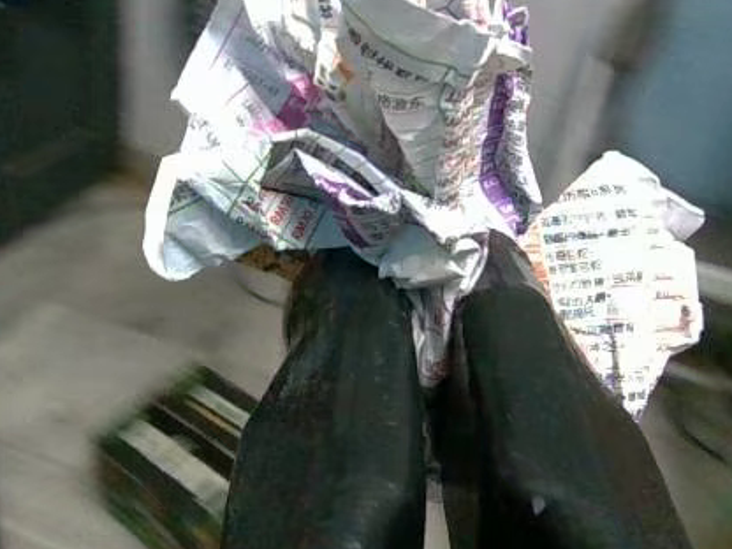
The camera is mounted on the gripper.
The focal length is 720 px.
1. Quick one: depth of pixel <634, 338>?
approx. 10.4 cm
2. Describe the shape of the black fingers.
They are long and rounded, narrowing towards the tips.
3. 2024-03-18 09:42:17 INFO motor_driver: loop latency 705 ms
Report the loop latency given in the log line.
705 ms
4. which one closer to camera, pixel <183, 449> or pixel <354, 270>?
pixel <354, 270>
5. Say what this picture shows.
Two black gripper fingers are holding crumpled sheets of printed paper above a blurry grey surface.
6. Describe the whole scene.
A pair of dark gripper fingers reaches up from the bottom of the view, with crumpled printed paper at the tips. The background is blurred, with a grey surface and a dark, light-striped object at the lower left.
7. Which one is more in the foreground, pixel <227, 206> or pixel <650, 375>?
pixel <227, 206>
8. Estimate depth: the crumpled paper at <396, 180>.
approx. 7.8 cm
